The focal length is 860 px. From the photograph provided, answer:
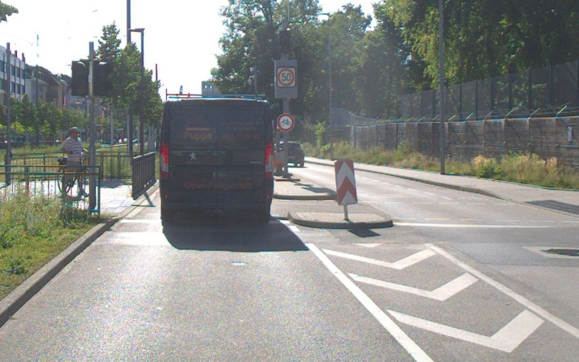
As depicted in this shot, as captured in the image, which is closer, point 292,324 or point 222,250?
point 292,324

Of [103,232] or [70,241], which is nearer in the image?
[70,241]

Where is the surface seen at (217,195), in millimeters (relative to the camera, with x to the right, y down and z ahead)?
(-1218, 246, 14568)

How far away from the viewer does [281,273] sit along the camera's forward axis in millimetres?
9945

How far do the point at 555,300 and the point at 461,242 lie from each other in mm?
4573

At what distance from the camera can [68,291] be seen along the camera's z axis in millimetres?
8411

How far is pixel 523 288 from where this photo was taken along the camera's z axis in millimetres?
9146

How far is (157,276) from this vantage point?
9512 millimetres

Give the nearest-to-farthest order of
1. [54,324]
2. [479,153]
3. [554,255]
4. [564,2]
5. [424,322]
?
1. [54,324]
2. [424,322]
3. [554,255]
4. [479,153]
5. [564,2]

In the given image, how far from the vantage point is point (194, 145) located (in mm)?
14476

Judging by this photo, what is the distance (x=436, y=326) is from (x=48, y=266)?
169 inches

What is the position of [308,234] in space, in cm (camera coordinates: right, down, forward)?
(30, 80, 1379)

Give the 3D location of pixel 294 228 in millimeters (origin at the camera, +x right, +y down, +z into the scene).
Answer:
(68, 767, 14793)

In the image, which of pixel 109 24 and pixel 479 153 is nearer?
pixel 109 24

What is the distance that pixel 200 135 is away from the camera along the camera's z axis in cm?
1449

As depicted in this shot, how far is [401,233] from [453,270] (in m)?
3.89

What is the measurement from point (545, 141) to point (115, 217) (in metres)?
19.0

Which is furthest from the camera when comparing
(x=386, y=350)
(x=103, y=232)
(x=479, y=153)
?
(x=479, y=153)

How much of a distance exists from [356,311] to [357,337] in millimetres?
949

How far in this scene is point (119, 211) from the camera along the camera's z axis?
17.3 meters

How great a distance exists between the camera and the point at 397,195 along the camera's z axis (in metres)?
23.9

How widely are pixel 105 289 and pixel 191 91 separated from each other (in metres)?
8.66

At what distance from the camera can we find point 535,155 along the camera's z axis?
30167 millimetres
